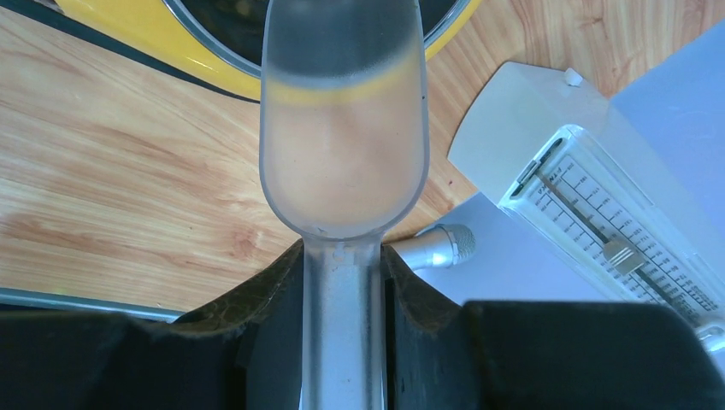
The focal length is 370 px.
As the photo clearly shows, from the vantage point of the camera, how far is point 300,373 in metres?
0.106

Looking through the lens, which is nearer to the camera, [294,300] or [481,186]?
[294,300]

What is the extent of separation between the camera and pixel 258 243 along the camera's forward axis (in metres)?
0.322

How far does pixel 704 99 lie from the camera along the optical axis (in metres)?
0.353

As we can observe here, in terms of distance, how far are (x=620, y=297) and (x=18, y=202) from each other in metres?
0.367

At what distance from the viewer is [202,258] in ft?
1.019

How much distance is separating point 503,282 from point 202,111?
34.6 centimetres

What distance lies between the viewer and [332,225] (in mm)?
118

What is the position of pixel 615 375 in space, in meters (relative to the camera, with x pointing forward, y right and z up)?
(0.030, 0.021, -0.014)

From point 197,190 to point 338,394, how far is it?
189 millimetres

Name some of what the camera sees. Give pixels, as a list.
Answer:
- clear plastic scoop (342,145)

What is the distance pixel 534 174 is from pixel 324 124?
19.6 cm

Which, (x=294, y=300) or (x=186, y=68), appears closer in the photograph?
(x=294, y=300)

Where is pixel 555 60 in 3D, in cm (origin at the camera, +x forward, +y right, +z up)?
(27.4, 14.8, 10.8)

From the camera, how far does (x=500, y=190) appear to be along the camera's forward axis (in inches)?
10.62

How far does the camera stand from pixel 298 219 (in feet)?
0.392

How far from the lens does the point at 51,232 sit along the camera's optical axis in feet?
0.781

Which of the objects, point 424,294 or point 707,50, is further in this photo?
point 707,50
